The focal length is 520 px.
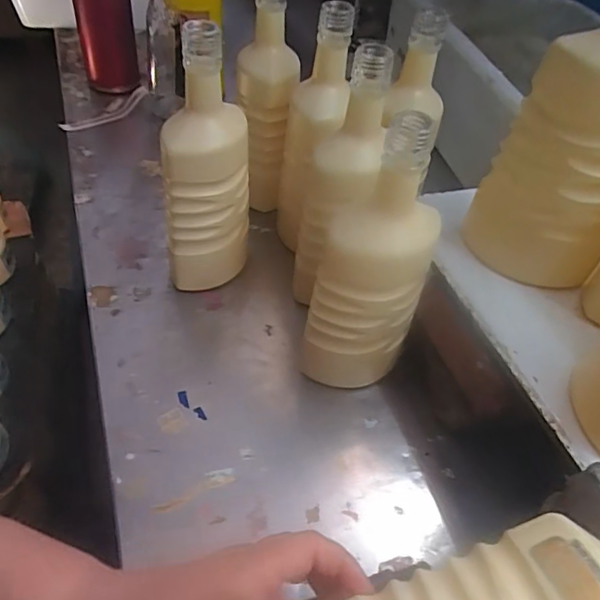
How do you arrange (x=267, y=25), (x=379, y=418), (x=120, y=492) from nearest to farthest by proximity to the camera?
(x=120, y=492) → (x=379, y=418) → (x=267, y=25)

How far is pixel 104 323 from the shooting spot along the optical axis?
50.8 centimetres

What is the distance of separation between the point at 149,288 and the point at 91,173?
204 mm

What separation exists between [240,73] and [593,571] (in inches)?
20.07

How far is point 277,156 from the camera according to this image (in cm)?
58.8

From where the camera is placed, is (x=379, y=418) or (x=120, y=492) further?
(x=379, y=418)

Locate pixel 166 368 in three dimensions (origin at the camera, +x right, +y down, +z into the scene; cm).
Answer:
(-12.5, 6.4, 48.5)

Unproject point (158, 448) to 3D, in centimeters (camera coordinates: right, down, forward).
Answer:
(-11.8, 12.4, 43.2)

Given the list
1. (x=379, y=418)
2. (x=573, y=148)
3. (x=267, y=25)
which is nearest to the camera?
(x=573, y=148)

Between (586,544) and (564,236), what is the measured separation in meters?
0.224

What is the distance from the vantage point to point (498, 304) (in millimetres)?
408

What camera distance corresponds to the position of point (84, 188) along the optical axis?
0.630 m

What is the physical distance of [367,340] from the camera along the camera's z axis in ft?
1.429

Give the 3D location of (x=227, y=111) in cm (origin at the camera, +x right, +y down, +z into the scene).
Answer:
(-6.4, -16.6, 45.4)

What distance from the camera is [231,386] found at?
1.576ft

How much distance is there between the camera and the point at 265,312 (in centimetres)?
54.6

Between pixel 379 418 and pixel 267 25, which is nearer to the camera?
pixel 379 418

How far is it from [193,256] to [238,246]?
0.164ft

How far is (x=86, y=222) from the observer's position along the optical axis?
1.977 ft

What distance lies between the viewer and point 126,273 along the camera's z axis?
1.824 feet

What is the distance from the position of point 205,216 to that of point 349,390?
0.698 ft

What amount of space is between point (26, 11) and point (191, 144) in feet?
1.940

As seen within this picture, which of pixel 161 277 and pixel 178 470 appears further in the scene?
pixel 161 277
